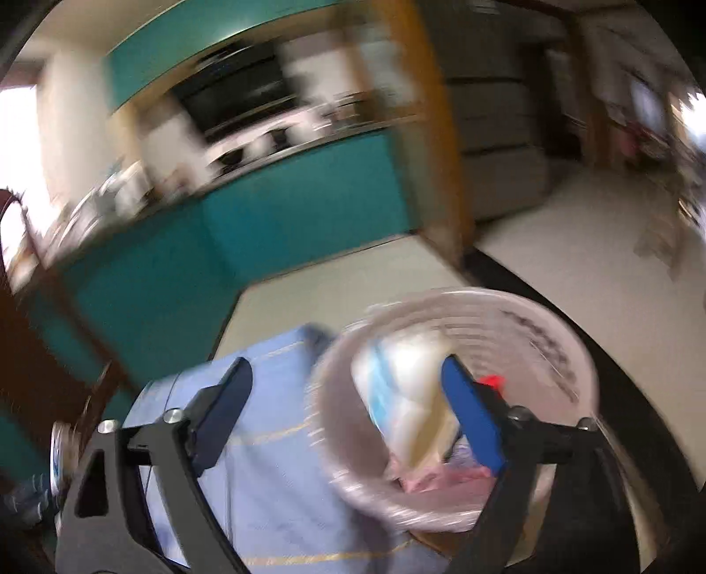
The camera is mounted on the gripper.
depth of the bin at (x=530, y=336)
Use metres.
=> 0.259 m
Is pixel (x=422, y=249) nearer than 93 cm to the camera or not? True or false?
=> False
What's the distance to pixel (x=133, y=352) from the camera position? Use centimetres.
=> 70.2 cm
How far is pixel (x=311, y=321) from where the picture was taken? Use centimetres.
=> 128.5 cm
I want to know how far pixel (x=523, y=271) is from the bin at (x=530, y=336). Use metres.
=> 1.045 m
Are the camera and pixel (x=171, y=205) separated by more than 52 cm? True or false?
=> True
